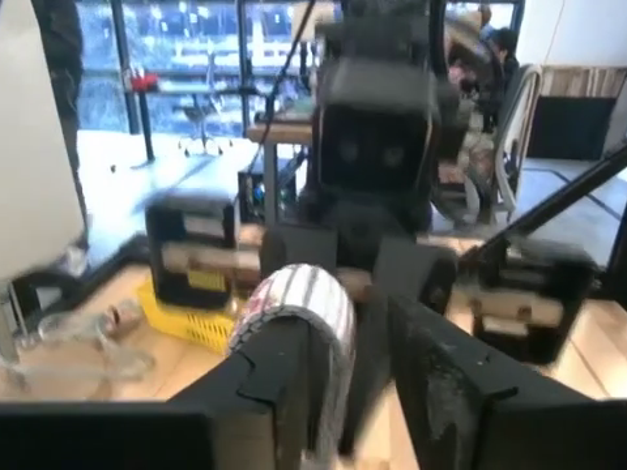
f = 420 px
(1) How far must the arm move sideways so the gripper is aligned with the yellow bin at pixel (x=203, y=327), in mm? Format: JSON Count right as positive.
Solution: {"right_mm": -136}
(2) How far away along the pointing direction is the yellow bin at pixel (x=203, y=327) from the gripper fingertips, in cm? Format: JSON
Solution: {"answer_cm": 31.1}
